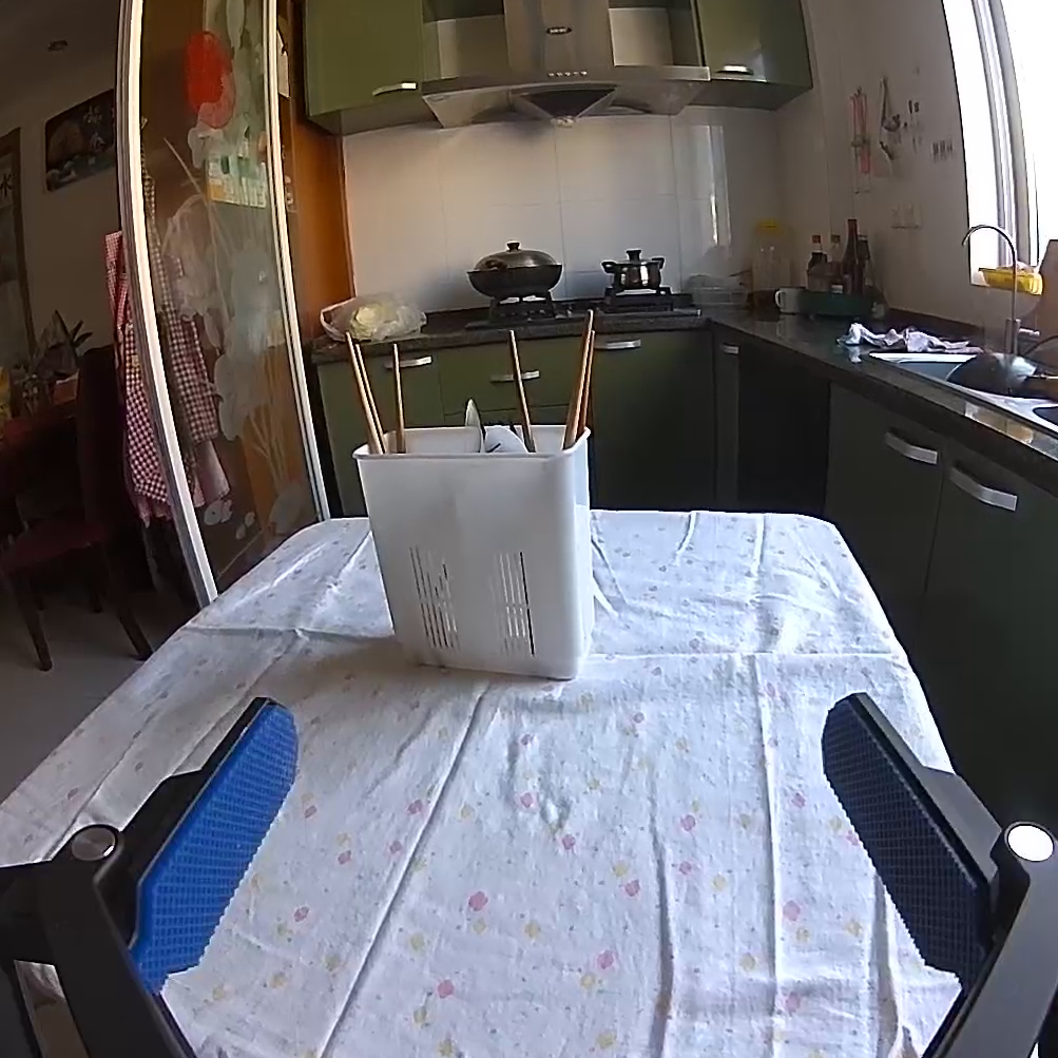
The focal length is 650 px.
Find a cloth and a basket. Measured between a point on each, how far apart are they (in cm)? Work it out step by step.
Cloth: pixel (536, 939), depth ≈ 24.4 cm
Basket: pixel (483, 543), depth ≈ 39.4 cm
Gap across the image ≈ 17.4 cm
Depth gap = 39.4 - 24.4 = 15.0 cm
Straight-line distance = sqrt(gap across the image^2 + depth gap^2) = sqrt(17.4^2 + 15.0^2) = 23.0 cm
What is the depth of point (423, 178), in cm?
220.9
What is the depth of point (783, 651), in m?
0.427
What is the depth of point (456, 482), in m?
0.381
